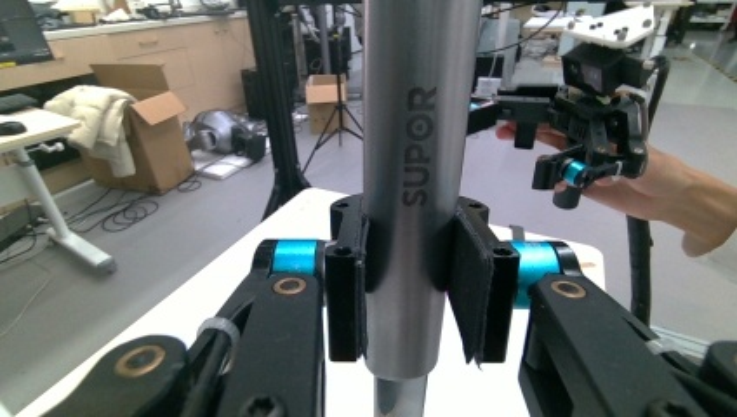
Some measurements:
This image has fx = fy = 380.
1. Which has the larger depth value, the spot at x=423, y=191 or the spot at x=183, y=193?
the spot at x=183, y=193
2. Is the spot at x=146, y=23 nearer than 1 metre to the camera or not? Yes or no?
no
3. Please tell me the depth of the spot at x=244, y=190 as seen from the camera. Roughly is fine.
~2.2 metres
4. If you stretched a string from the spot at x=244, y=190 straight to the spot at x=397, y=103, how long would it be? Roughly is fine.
~2.2 metres
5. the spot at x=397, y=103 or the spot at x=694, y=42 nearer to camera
the spot at x=397, y=103
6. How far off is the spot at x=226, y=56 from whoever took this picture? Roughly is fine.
~3.2 metres
